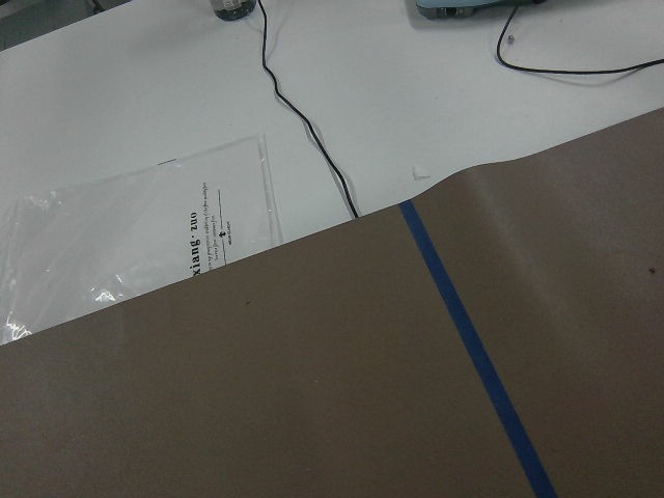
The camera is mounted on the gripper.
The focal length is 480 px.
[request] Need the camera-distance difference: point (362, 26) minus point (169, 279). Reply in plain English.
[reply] 16 centimetres farther.
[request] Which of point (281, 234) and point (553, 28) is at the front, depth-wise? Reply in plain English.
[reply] point (281, 234)
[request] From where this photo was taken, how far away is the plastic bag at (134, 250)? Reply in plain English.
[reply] Looks like 53 centimetres.
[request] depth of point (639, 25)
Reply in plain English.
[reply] Point (639, 25) sits about 56 centimetres away.
